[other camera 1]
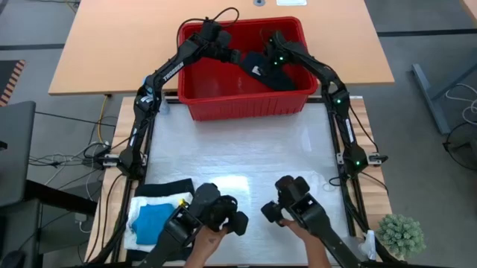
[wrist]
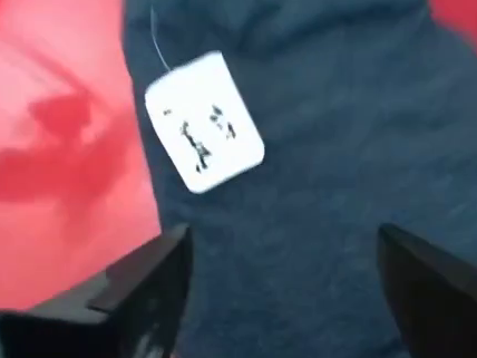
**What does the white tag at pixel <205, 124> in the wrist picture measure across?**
3.7 centimeters

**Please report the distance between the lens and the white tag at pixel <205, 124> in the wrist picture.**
14.8 centimeters

